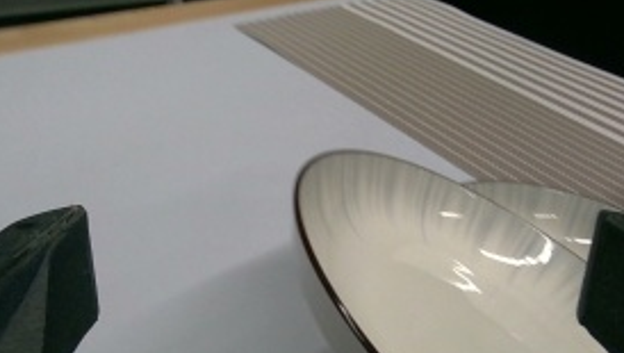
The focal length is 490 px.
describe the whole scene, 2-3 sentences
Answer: Two dark gripper fingers show at the left and right edges, with a shiny off-white dish with a thin dark rim between them and part of a similar dish behind it. They're near a grey-brown and white striped mat or cloth on a flat white surface. A strip of light wood-coloured edge runs along the top left, and the background beyond is dark.
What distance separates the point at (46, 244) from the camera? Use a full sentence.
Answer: The scene depth at the point at (46, 244) is 71 millimetres.
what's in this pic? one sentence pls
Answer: A wrist or gripper camera view of glossy, pale dishes with a dark rim on a white surface, with a striped cloth or mat behind them.
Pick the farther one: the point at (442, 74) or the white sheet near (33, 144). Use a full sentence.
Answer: Between the point at (442, 74) and the white sheet near (33, 144), the one lying at greater depth is the point at (442, 74).
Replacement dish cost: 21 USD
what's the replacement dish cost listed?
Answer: 21 USD
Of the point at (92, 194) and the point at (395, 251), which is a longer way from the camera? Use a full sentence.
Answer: Between the point at (92, 194) and the point at (395, 251), the more distant from the lens is the point at (92, 194).
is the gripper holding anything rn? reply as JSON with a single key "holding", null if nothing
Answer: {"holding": null}
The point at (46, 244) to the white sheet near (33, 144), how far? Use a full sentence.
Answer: distance from the point at (46, 244) to the white sheet near (33, 144) is roughly 265 millimetres
